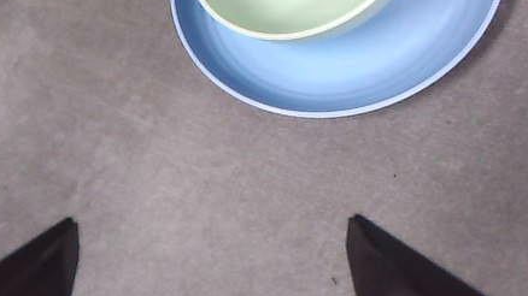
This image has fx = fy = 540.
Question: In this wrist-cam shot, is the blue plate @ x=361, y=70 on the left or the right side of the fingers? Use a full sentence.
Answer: To reach the blue plate @ x=361, y=70, the hand has to go right.

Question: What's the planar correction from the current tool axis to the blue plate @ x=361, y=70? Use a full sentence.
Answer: It's 0.090 m right and 0.028 m down in the gripper's frame.

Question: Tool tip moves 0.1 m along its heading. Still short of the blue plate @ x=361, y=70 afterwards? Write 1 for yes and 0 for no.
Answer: 1

